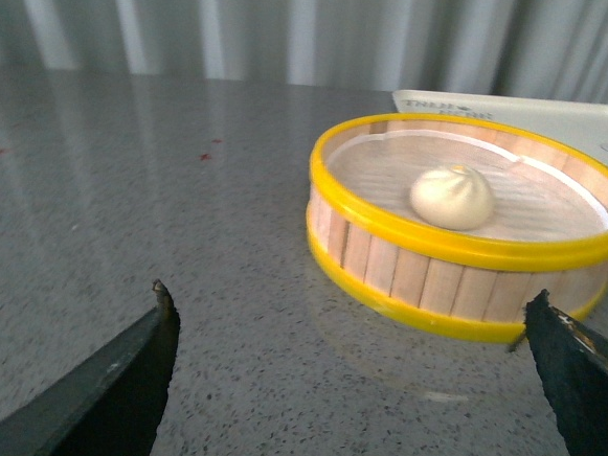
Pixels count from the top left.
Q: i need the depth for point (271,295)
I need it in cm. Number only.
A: 26.7
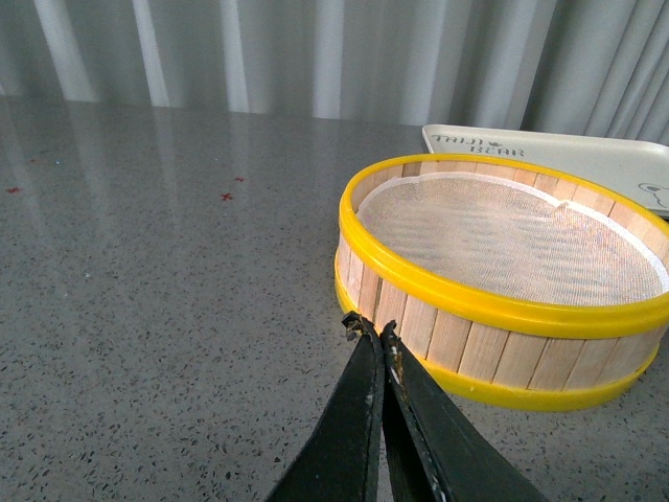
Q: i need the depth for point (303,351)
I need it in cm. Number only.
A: 24.9
